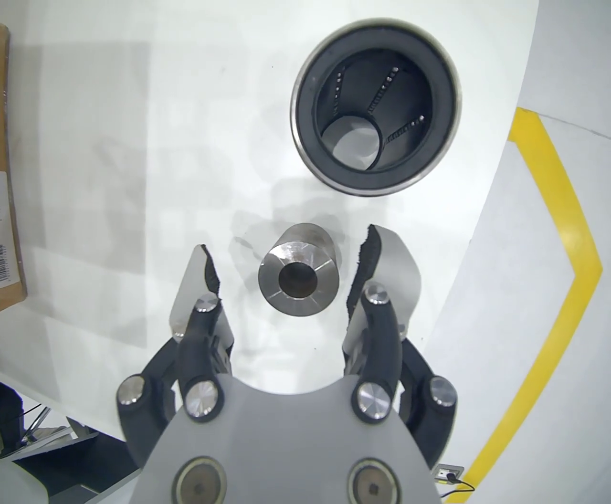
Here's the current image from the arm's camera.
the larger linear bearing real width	4.9 centimetres.
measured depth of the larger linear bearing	10.1 centimetres.
